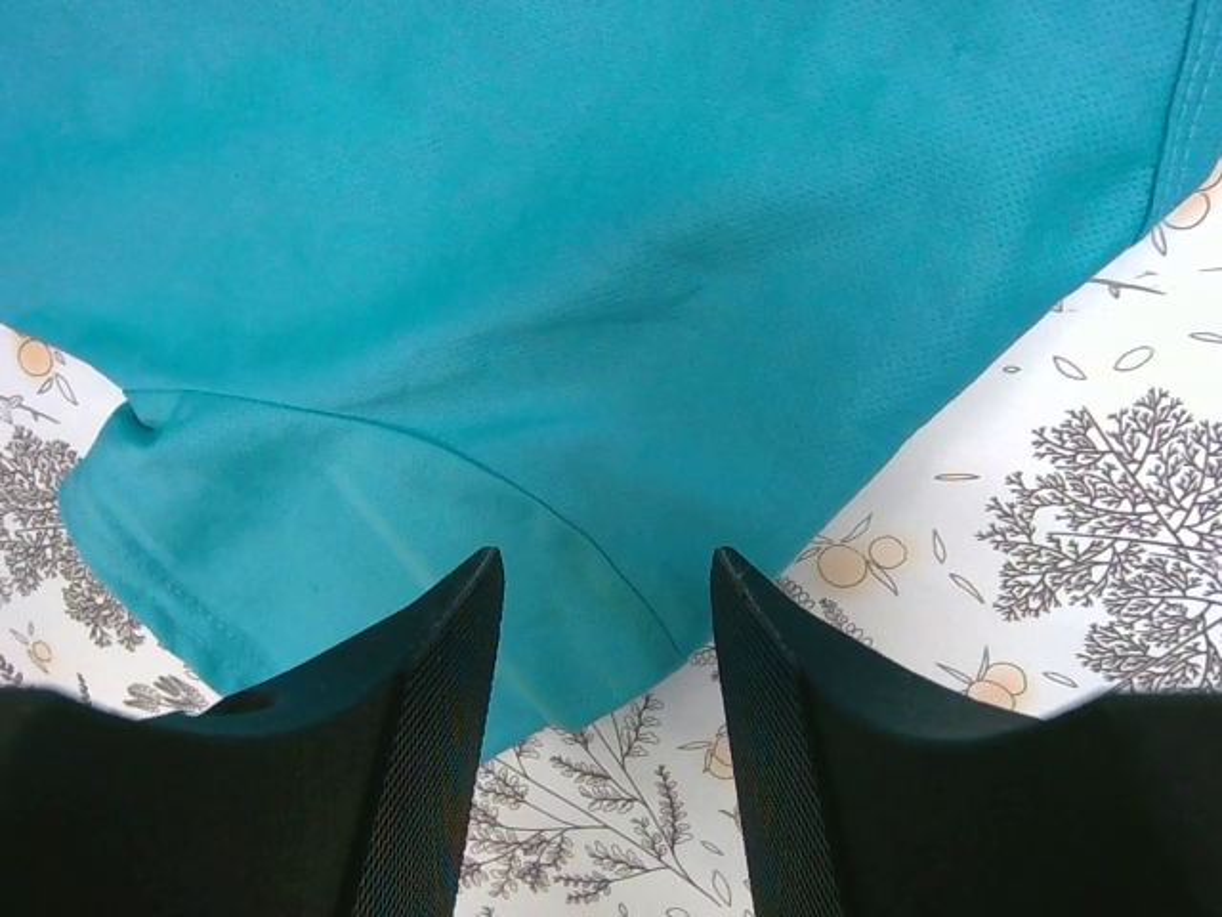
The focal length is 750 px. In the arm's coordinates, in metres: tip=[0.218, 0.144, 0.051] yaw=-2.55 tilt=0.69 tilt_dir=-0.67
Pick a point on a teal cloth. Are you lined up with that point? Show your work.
Teal cloth: at (587, 287)
Spot straight below the gripper: (645, 511)
Gap right in the picture: about -0.014 m
Gap up in the picture: about 0.054 m
Picture right, in the arm's axes = (cos(yaw), sin(yaw)) = (cos(-2.55), sin(-2.55)) = (-0.830, -0.558)
Picture up, in the arm's axes = (-sin(yaw), cos(yaw)) = (0.558, -0.830)
Move = gap right * picture right + gap up * picture up = -0.014 * (-0.830, -0.558) + 0.054 * (0.558, -0.830) = (0.042, -0.037) m
Goal = tip + move = (0.218, 0.144) + (0.042, -0.037) = (0.260, 0.107) m
Length of the move = sqrt(0.042^2 + (-0.037)^2) = 0.056 m
Lined up (within 0.02 m)? 0.056 >= 0.02, so no
